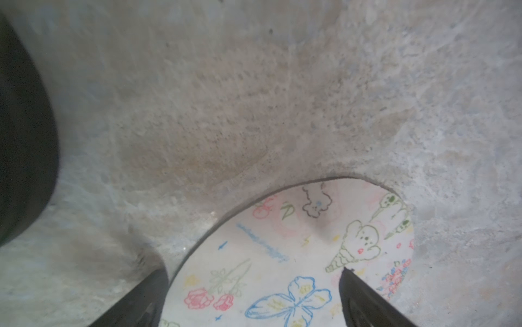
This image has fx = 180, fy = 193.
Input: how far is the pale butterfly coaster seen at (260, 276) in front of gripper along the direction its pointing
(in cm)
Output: approx. 0.9 centimeters
